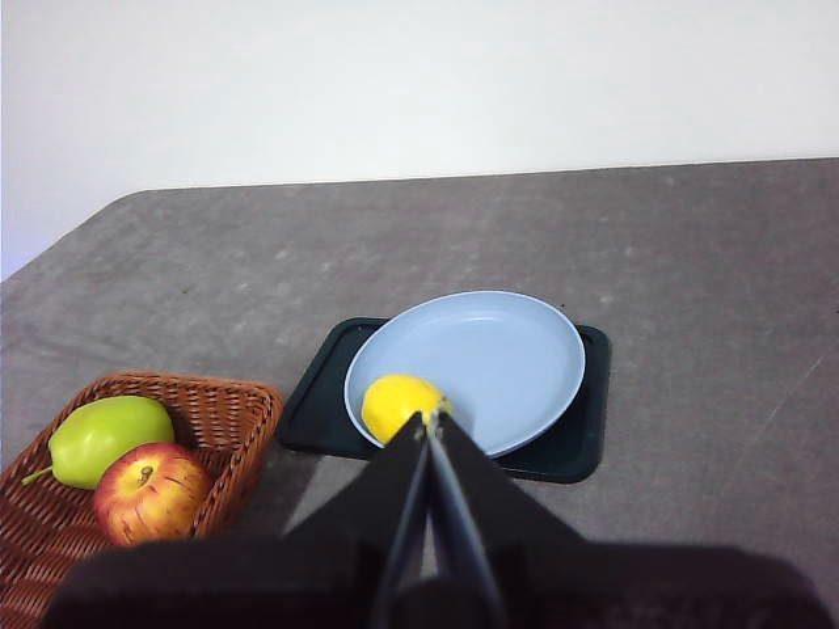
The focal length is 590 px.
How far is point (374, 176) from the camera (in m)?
0.872
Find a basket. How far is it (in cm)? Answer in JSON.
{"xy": [224, 412], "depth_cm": 47.5}
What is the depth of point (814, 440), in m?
0.404
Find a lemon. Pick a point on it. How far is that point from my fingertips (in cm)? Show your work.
Where the fingertips would meet: at (434, 454), depth ≈ 12.3 cm
Lemon: at (396, 401), depth ≈ 42.6 cm
Ahead = object depth − fingertip depth = 42.6 − 12.3 = 30.3 cm
Right of the fingertips ≈ -2.5 cm
Down from the fingertips ≈ 3.5 cm
Straight-line distance = √(ahead² + right² + down²) = √(30.3² + (-2.5)² + 3.5²) = 30.6 cm
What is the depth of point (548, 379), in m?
0.475
